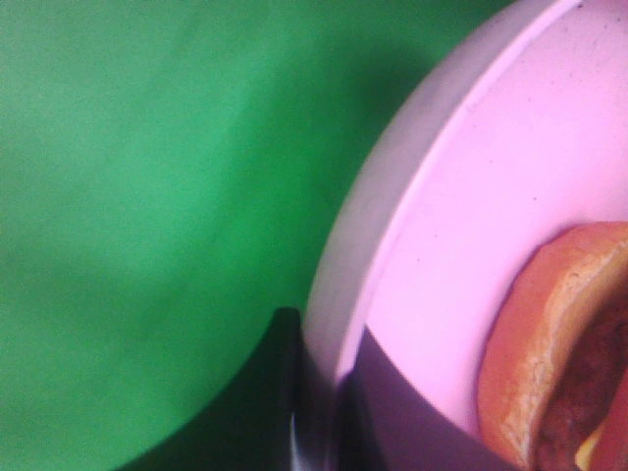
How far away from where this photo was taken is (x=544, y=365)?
142 mm

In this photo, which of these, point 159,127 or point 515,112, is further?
point 159,127

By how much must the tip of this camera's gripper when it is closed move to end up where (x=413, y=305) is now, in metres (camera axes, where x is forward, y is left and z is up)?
(0.015, -0.021, 0.016)

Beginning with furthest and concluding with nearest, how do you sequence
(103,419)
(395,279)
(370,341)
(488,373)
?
(103,419) → (488,373) → (395,279) → (370,341)

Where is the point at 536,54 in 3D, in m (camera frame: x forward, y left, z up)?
(0.119, -0.053, 0.039)

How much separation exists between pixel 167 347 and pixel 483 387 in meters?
0.117

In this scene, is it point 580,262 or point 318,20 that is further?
point 318,20

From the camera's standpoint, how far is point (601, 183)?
0.153 m

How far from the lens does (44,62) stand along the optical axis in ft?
0.461

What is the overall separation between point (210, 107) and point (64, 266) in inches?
2.80

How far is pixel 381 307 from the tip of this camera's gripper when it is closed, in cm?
2.1

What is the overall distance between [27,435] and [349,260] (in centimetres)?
14.7

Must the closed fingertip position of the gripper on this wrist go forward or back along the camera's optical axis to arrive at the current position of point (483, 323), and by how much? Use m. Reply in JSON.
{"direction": "forward", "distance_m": 0.035}

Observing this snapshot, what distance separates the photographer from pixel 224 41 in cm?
16.9

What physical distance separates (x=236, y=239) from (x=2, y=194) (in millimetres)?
81

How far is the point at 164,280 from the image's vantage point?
182 millimetres

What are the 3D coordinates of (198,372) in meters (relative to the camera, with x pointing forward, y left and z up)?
(0.205, 0.048, -0.064)

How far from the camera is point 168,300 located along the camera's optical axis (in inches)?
7.31

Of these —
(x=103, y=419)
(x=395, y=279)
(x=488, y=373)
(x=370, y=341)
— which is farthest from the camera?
(x=103, y=419)

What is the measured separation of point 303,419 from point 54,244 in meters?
0.115

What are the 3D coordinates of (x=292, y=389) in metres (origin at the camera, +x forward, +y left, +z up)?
(0.083, 0.004, -0.029)

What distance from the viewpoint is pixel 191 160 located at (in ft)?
0.574

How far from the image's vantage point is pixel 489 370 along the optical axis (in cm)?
15.1

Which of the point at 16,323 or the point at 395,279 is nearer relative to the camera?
the point at 395,279

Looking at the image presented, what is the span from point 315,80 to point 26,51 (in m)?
0.099

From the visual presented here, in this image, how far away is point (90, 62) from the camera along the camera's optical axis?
14.7 cm

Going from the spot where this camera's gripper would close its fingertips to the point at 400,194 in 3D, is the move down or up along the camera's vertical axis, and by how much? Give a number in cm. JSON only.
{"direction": "up", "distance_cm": 4.3}
